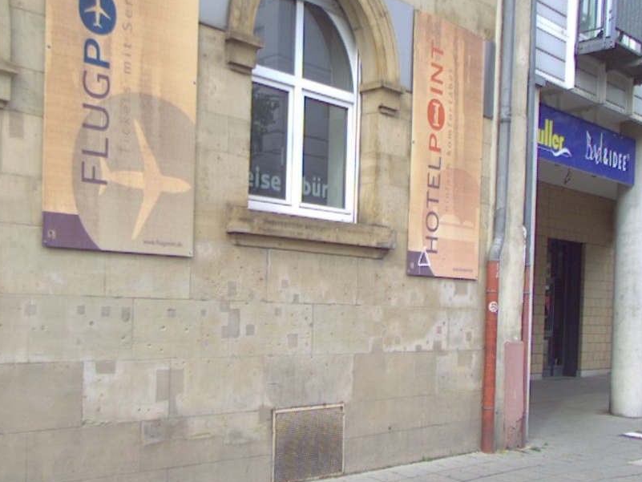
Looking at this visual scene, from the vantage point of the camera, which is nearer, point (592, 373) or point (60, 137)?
point (60, 137)

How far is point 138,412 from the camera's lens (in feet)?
16.1

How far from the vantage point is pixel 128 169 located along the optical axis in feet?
16.2

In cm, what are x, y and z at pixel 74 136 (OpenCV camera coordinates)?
(-144, -59, 463)

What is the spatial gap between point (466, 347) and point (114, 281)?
391 cm

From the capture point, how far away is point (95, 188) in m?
4.73

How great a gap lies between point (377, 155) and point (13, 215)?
3.29 metres

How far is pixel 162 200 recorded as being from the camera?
16.7 ft

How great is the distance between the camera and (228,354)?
5466 mm

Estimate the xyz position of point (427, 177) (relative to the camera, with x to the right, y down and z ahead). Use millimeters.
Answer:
(915, -520, 7179)

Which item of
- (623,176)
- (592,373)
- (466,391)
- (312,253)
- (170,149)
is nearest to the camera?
(170,149)

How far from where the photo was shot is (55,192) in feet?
14.9

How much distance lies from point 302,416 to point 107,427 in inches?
68.3

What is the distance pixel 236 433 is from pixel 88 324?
4.62 ft

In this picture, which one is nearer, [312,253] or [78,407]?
[78,407]

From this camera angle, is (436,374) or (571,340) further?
(571,340)

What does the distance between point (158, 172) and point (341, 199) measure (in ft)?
7.39

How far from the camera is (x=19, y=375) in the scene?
4.32m

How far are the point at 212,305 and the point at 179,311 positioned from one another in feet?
0.90

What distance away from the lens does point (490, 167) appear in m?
7.98

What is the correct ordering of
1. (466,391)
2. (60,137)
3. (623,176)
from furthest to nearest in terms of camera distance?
(623,176) → (466,391) → (60,137)

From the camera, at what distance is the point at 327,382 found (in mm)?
6186

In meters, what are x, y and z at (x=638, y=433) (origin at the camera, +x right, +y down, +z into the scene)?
(3.85, 2.27, 9.99)
